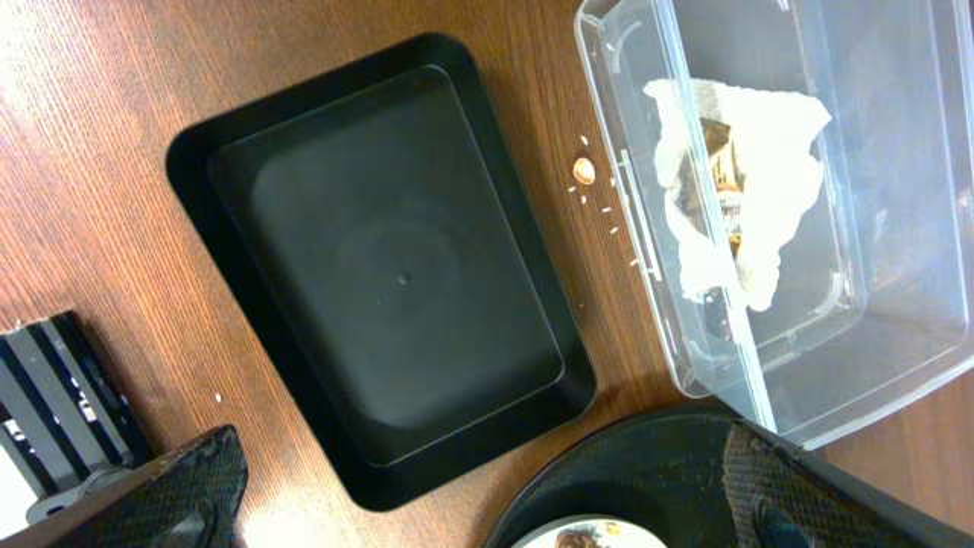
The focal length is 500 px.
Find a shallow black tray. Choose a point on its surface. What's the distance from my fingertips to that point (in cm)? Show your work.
Where the fingertips would meet: pixel (483, 450), depth ≈ 9.5 cm
Shallow black tray: pixel (346, 183), depth ≈ 32.8 cm
Ahead = object depth - fingertip depth = 32.8 - 9.5 = 23.3 cm
Right of the fingertips ≈ -9.4 cm
Down from the fingertips ≈ -9.5 cm
Straight-line distance = √(ahead² + right² + down²) = √(23.3² + (-9.4)² + (-9.5)²) = 26.9 cm
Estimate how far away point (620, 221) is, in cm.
37.6
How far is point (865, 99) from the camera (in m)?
0.362
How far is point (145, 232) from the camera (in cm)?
30.7
